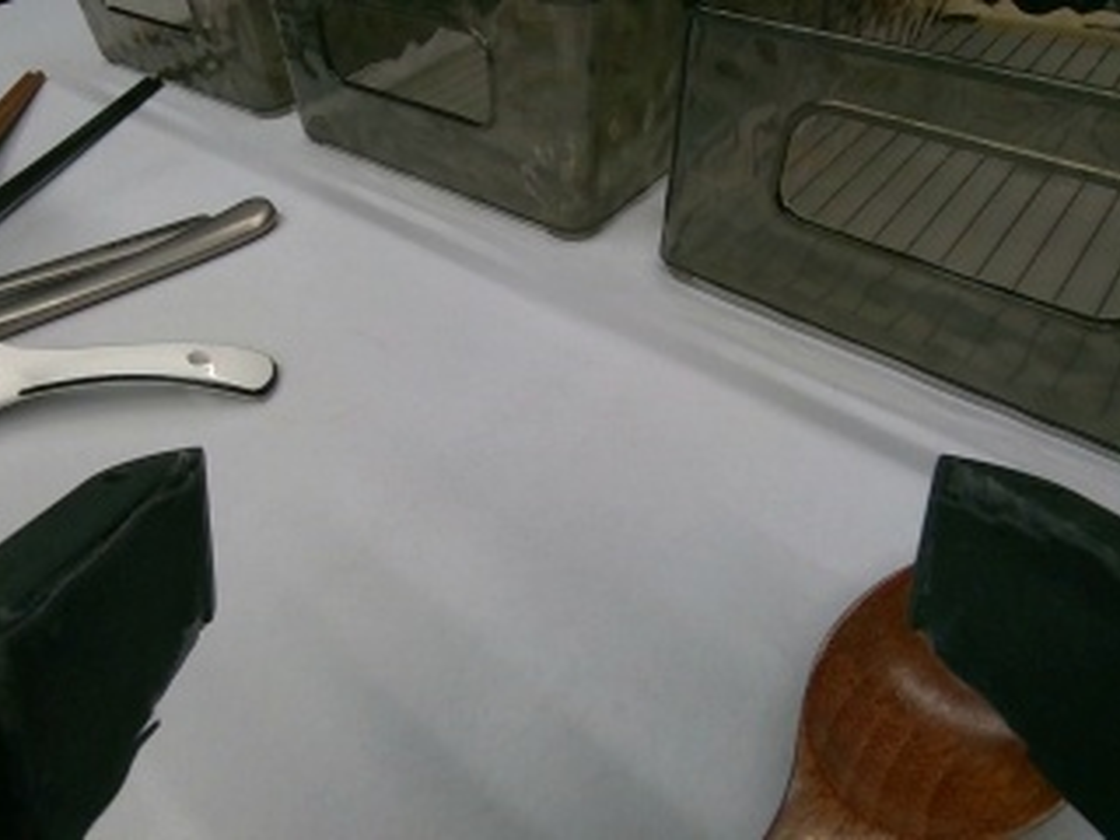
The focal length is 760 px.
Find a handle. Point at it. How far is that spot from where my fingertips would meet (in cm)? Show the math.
Where the fingertips would meet: at (541, 479), depth ≈ 11.2 cm
Handle: at (211, 365), depth ≈ 21.0 cm
Forward = object depth − fingertip depth = 21.0 − 11.2 = 9.8 cm
Right of the fingertips ≈ -8.3 cm
Down from the fingertips ≈ -2.4 cm
Total distance = √(forward² + right² + down²) = √(9.8² + (-8.3)² + (-2.4)²) = 13.1 cm
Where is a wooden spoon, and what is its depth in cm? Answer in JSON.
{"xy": [911, 768], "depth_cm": 11.8}
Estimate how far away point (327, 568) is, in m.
0.17
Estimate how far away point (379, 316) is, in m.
0.23
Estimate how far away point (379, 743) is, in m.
0.14
